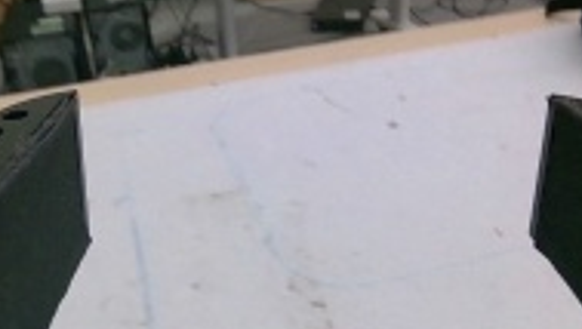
Q: Does the spot at [146, 106] or the spot at [281, 225] sit farther from the camera?
A: the spot at [146, 106]
Q: I want the one farther from the camera, the spot at [124, 167] or the spot at [189, 250].
A: the spot at [124, 167]
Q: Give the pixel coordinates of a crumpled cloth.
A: I can't answer that: there isn't a crumpled cloth in the photo.
Q: Find the white tabletop and give the pixel.
A: [303, 198]
